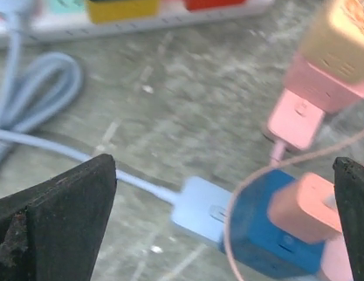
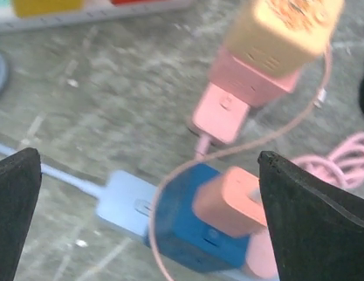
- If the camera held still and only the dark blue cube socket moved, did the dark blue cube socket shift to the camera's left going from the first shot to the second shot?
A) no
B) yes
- B) yes
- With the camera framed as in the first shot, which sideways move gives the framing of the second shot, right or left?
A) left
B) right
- B) right
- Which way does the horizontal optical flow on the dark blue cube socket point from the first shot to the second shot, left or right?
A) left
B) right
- A) left
